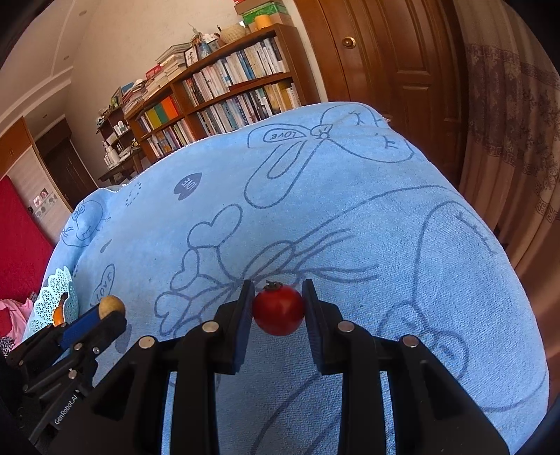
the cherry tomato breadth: 3 centimetres.
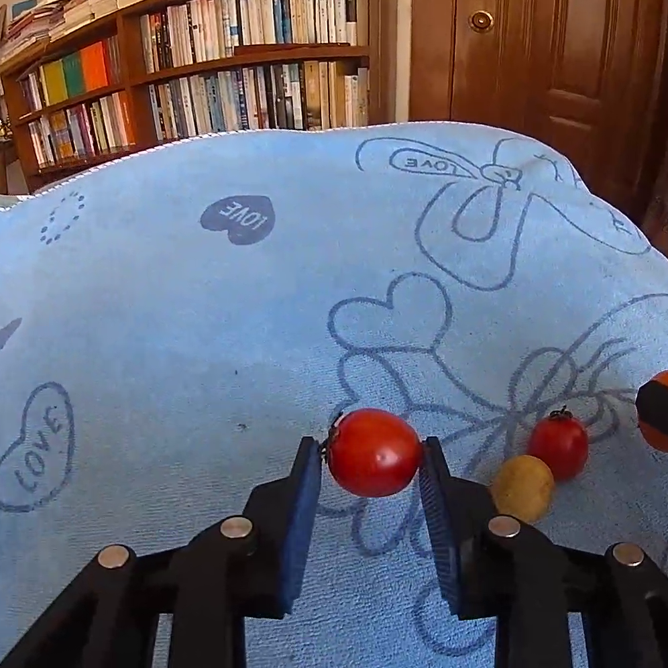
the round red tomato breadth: 3 centimetres.
